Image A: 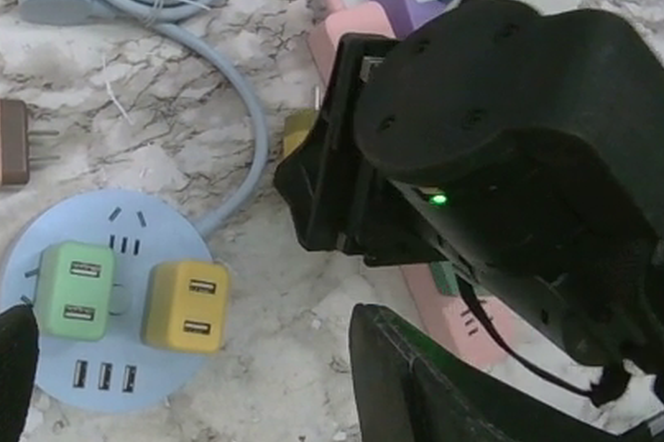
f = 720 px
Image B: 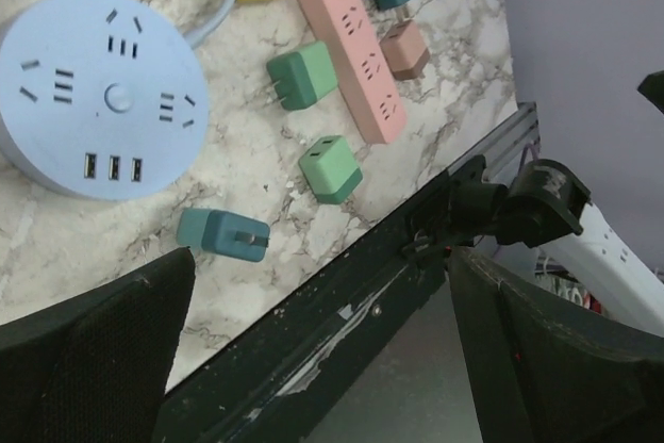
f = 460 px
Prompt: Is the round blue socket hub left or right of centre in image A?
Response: left

